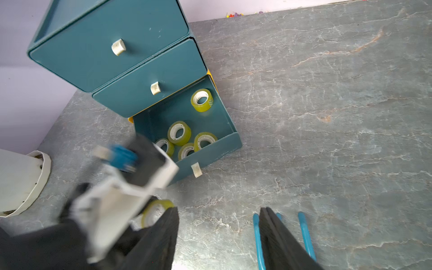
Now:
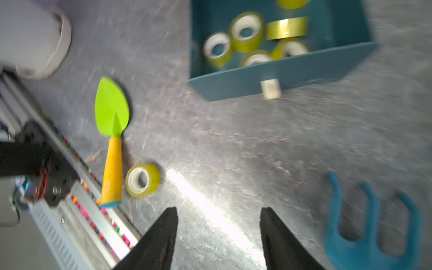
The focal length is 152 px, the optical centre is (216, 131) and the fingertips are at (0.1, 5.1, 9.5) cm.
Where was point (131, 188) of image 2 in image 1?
out of view
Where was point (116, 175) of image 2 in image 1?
out of view
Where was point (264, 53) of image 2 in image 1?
[191, 145]
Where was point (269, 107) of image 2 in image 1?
[205, 179]
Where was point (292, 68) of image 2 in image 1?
[206, 153]
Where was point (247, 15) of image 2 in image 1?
[176, 124]
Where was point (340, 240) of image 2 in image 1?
out of view
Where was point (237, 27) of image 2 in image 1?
[172, 132]
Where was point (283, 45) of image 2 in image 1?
[198, 138]
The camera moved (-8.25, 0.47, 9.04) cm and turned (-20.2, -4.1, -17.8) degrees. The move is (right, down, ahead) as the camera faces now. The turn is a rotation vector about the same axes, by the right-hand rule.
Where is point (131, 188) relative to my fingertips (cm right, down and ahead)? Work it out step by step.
Same point in image 1: out of view, so can't triangulate
Depth by eye ≈ 22.4 cm
Right of the camera ≈ -12.6 cm
Down from the camera ≈ 7.9 cm
Offset = (right, down, depth) - fingertips = (-12.6, 7.9, 22.4) - (0.1, 5.1, 9.5) = (-12.7, 2.8, 12.9) cm
Would closing now pinch that exact spot? no
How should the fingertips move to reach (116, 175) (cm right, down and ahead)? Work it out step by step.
Same point in image 1: out of view, so can't triangulate
Depth by eye ≈ 22.6 cm
Right of the camera ≈ -14.9 cm
Down from the camera ≈ 6.1 cm
Offset = (right, down, depth) - fingertips = (-14.9, 6.1, 22.6) - (0.1, 5.1, 9.5) = (-15.0, 1.0, 13.1) cm
Would closing now pinch that exact spot? no
